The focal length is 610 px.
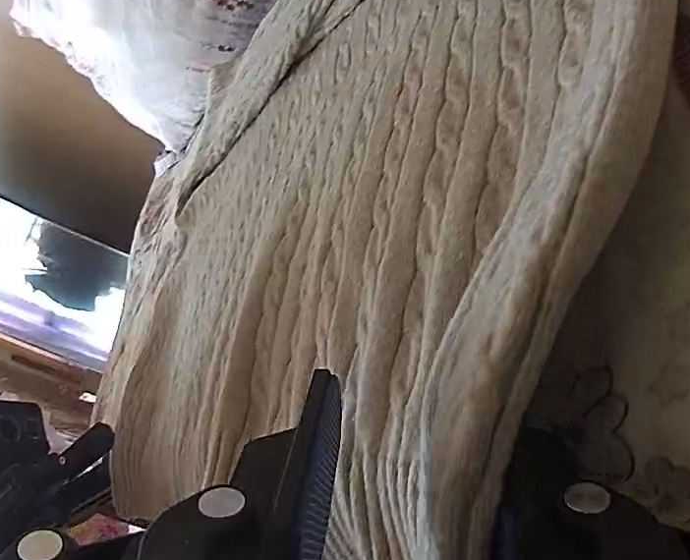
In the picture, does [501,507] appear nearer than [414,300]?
Yes

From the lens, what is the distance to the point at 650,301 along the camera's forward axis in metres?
0.101

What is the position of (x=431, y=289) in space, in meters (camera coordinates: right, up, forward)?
(0.022, -0.002, 0.150)

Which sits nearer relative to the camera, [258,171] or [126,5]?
[258,171]

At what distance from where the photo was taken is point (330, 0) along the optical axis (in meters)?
0.339

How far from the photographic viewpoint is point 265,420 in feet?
0.713

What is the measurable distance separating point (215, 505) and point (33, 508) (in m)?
0.357

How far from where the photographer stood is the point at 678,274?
0.319 feet

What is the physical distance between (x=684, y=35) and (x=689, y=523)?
99mm

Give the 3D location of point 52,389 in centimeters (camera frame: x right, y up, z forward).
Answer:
(-174.4, -67.0, 328.1)

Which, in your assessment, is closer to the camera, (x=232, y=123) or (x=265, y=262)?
(x=265, y=262)

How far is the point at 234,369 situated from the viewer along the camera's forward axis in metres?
0.242

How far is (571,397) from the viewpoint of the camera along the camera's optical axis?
0.111 metres

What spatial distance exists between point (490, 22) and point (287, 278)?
0.413 feet

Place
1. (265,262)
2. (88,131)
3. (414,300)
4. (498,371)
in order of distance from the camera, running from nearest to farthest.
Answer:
1. (498,371)
2. (414,300)
3. (265,262)
4. (88,131)

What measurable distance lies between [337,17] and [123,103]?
48.4 cm

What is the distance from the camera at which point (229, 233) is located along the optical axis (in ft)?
1.189

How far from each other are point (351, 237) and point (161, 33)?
0.494 meters

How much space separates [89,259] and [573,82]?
129.3 centimetres

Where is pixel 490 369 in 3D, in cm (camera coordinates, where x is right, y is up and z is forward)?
(2.2, -1.4, 9.1)

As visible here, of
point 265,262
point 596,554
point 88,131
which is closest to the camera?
point 596,554

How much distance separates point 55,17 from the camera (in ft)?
2.161

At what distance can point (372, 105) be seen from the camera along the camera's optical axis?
22.8 centimetres
